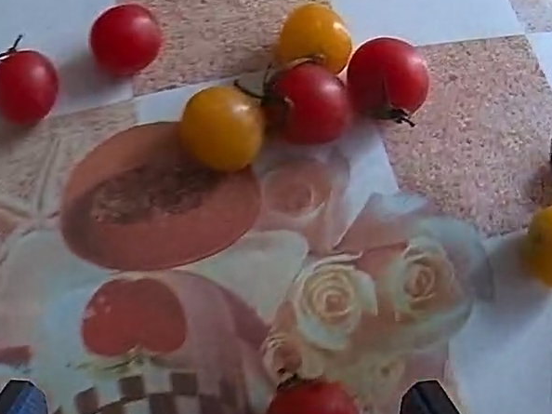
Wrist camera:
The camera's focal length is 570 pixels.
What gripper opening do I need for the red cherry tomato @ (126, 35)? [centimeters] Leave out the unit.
2.0
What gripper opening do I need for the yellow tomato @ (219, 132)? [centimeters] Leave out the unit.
2.1
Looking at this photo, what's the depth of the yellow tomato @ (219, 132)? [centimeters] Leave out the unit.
13.8
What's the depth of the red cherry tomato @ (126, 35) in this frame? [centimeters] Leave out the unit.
14.7
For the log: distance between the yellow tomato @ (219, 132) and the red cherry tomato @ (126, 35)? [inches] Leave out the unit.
1.5
